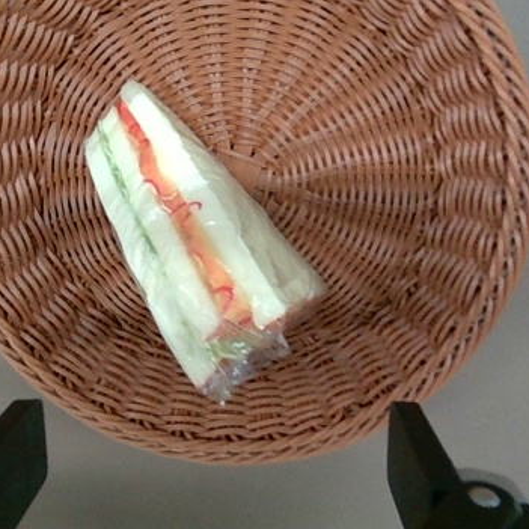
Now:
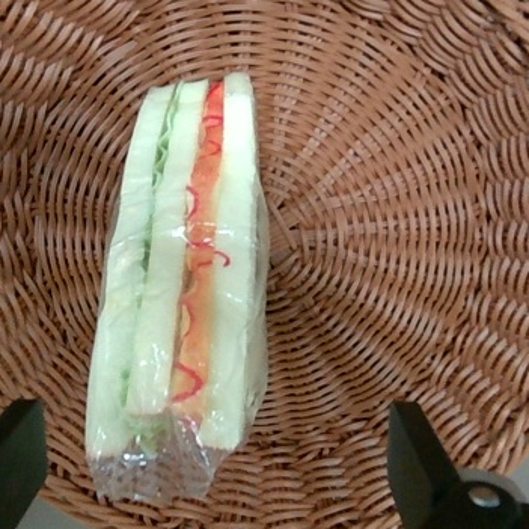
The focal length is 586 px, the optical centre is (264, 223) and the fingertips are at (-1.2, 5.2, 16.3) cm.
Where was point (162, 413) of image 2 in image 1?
[220, 326]
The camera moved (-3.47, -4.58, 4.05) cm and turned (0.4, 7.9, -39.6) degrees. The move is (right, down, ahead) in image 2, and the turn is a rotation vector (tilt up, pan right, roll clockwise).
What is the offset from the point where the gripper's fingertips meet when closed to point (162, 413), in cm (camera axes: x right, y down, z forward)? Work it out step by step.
Match in image 1: (220, 326)
Lens distortion: small
With the camera's turn undone = (220, 326) rotated by (-0.4, -7.9, 39.6) degrees = (84, 252)
Shift in y = 252 - 413 = -161 px
Pixels from centre = 252 - 223 = 29 px
Depth = (focal length * move down - pixels from centre * move ahead) / shift = (586 * (-4.58) - 29 * 4.05) / (-161) = (-2683.88 - 117.45) / (-161) = -2801.33 / (-161) = 17.4 cm
Right of the camera = (x - centre x) * depth / focal length = (162 - 264) * 17.4 / 586 = -3.0 cm
Down from the camera = (y - centre y) * depth / focal length = (413 - 223) * 17.4 / 586 = 5.6 cm
From the fingertips = (right, down, depth) - fingertips = (-3.0, 5.6, 17.4) - (-1.2, 5.2, 16.3) = (-1.8, 0.4, 1.1) cm
Between the fingers? maybe
